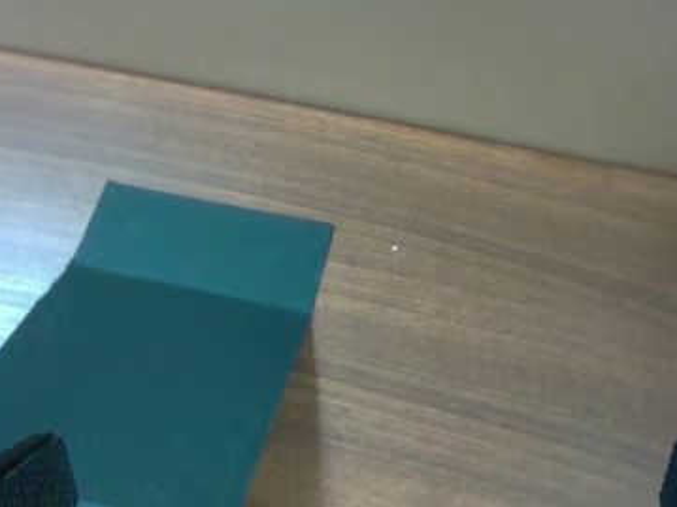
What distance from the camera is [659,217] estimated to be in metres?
0.493

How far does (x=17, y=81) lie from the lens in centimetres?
57.8

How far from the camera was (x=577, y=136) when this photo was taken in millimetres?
495

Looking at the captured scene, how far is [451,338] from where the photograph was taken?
46.5cm

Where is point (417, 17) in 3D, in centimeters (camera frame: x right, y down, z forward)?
(5.6, -16.4, 42.0)

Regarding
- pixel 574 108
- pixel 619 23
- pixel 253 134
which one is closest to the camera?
pixel 619 23

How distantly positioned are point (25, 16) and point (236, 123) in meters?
0.204

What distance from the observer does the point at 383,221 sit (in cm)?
50.5

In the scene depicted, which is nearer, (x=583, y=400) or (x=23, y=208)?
(x=583, y=400)

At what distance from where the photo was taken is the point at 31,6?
0.524 meters

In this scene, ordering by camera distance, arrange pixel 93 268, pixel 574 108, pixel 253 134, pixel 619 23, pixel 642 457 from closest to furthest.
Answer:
pixel 619 23
pixel 642 457
pixel 574 108
pixel 93 268
pixel 253 134

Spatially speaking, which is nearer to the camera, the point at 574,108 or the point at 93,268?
the point at 574,108

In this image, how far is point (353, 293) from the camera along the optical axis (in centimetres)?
48.3

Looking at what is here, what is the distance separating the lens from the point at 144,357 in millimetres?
438

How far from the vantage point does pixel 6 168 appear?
1.779 feet

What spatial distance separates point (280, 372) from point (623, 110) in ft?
1.052

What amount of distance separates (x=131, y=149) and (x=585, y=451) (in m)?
0.441

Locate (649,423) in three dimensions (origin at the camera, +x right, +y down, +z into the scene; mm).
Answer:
(227, 124, 434)

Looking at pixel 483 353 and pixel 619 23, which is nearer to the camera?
pixel 619 23

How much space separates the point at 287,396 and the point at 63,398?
15.0 cm

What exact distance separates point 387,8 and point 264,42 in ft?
0.376

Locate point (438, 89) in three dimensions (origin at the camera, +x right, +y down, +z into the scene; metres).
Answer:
(0.081, -0.132, 0.486)

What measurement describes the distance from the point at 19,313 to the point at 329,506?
282 mm
